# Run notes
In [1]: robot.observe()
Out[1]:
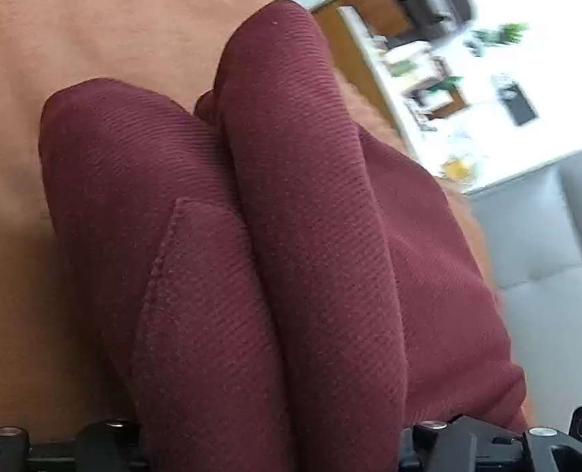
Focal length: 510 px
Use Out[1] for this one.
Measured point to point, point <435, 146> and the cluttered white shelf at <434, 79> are 0.210m apart.
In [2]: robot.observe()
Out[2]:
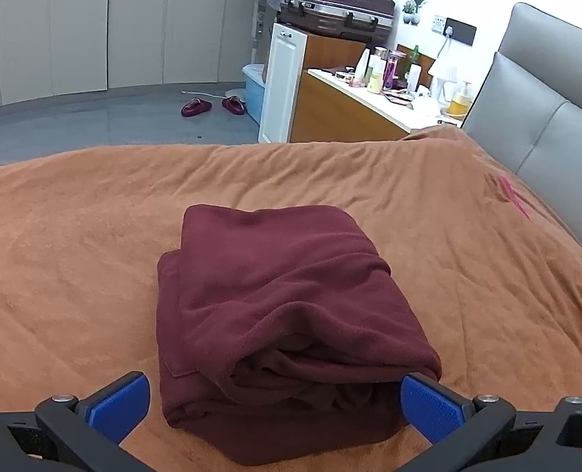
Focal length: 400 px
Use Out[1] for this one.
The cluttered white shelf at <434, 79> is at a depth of 1.412m.
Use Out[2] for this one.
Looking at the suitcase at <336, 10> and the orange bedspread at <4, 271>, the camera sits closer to the orange bedspread.
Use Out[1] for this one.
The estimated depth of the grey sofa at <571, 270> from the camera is 1.060m.
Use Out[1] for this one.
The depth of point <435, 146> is 1.393m.
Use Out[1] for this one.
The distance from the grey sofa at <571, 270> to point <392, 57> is 0.785m.
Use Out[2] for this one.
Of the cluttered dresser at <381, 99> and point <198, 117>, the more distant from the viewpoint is point <198, 117>.
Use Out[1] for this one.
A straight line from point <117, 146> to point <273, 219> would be 0.044m long.
